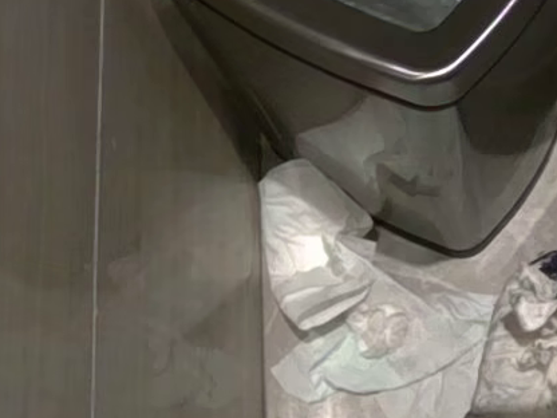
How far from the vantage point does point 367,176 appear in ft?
2.085

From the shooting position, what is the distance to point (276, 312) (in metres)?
0.726

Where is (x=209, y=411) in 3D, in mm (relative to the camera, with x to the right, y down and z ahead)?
(-46, 137, 603)

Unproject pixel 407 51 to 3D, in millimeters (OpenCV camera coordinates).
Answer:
(65, -79, 454)

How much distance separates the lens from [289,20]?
0.474 metres

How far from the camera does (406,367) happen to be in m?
0.690

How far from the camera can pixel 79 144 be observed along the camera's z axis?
1.593 ft

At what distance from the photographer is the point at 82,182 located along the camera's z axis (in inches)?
19.01

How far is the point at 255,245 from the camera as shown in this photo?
74.6cm

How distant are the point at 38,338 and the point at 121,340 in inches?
3.02

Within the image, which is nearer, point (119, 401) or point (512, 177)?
point (119, 401)

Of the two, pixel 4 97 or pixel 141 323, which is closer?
pixel 4 97

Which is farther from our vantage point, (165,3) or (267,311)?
(267,311)

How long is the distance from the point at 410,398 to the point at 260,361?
12.4cm

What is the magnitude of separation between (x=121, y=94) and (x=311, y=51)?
4.76 inches

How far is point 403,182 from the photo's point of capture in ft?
1.990

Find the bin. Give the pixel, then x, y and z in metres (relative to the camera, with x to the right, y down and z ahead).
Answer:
(383, 32), at (0.054, -0.090, 0.464)

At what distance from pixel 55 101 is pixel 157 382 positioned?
16.8 cm
